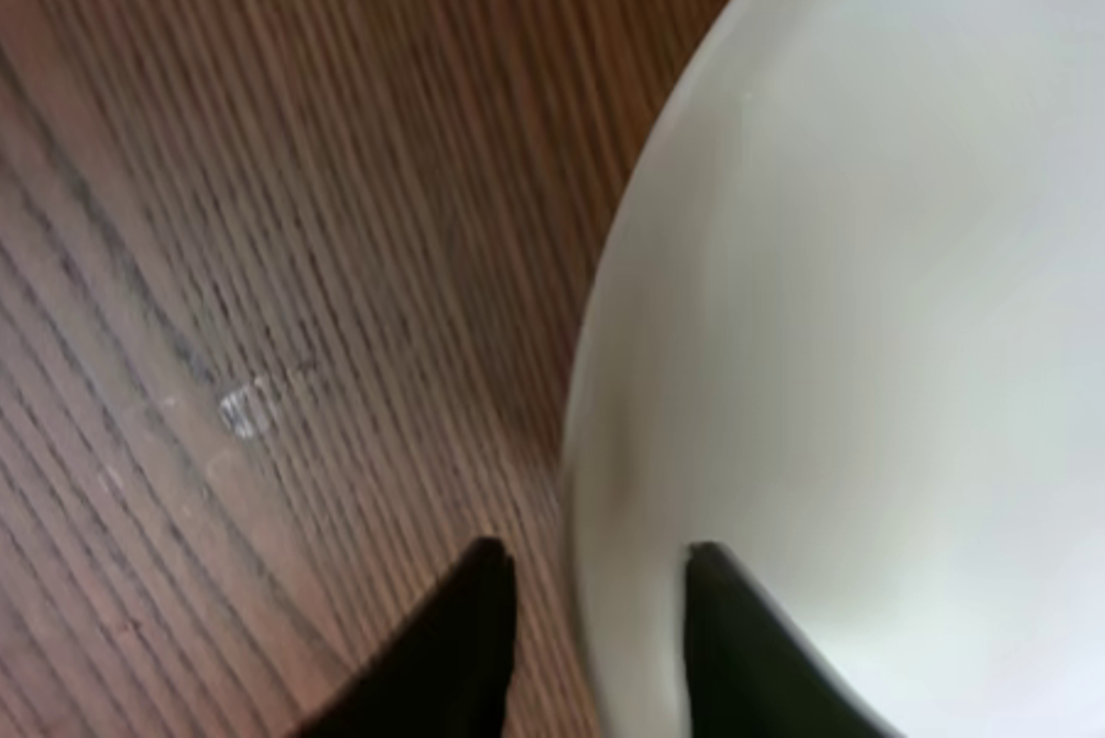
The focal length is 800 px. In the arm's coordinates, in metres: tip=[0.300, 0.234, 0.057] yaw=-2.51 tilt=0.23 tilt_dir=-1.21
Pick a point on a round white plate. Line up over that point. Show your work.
Round white plate: at (978, 366)
Where the gripper would land: (573, 393)
Offset right in the image ≈ 0.083 m
Offset up in the image ≈ 0.004 m
Image right, in the arm's axes = (cos(yaw), sin(yaw)) = (cos(-2.51), sin(-2.51)) = (-0.807, -0.590)
Image up, in the arm's axes = (-sin(yaw), cos(yaw)) = (0.590, -0.807)
Move = offset right × image right + offset up × image up = 0.083 × (-0.807, -0.590) + 0.004 × (0.590, -0.807) = (-0.065, -0.052) m
New position = tip + move = (0.300, 0.234) + (-0.065, -0.052) = (0.235, 0.182) m
Length of the move = √((-0.065)² + (-0.052)²) = 0.083 m
Lined up before moving (within 0.02 m)? 0.083 ≥ 0.02, so no
